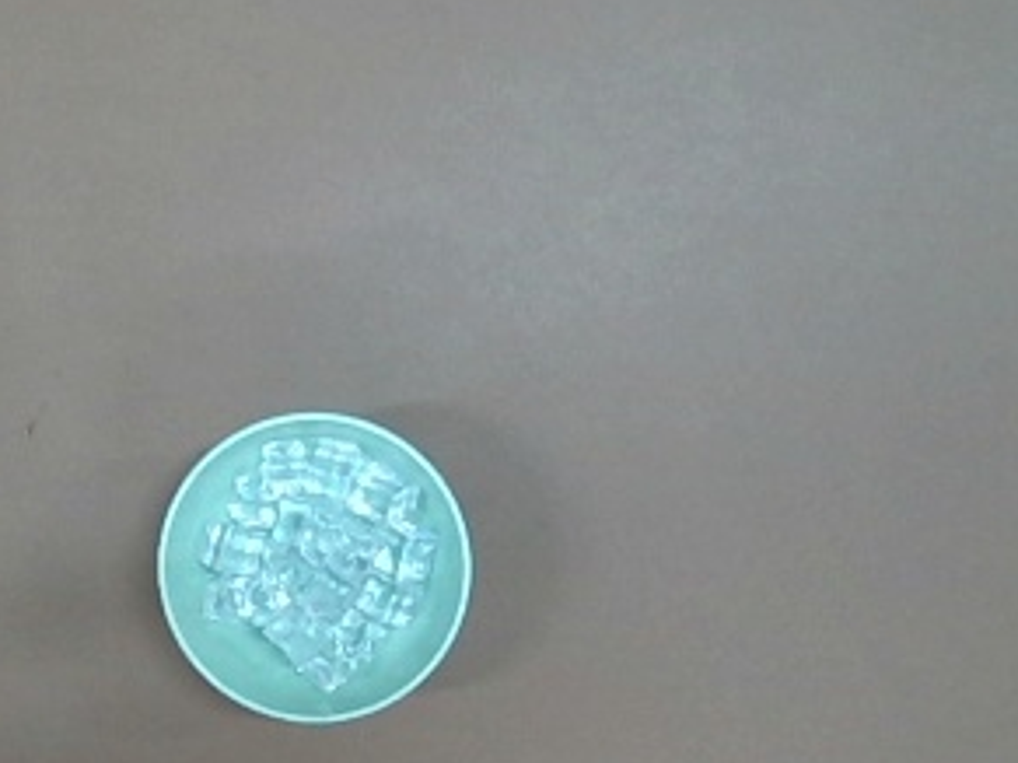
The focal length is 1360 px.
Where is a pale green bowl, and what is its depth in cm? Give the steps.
Pixel: (236, 659)
Edge pixels: (159, 568), (470, 568)
Apparent span = 470 − 159 = 311 px
Actual span ≈ 13.6 cm
Depth = focal length × actual span / apparent span = 1360 × 13.6 / 311 = 59.5 cm
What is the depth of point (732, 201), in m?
0.603
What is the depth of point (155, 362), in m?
0.625
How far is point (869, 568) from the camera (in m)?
0.618
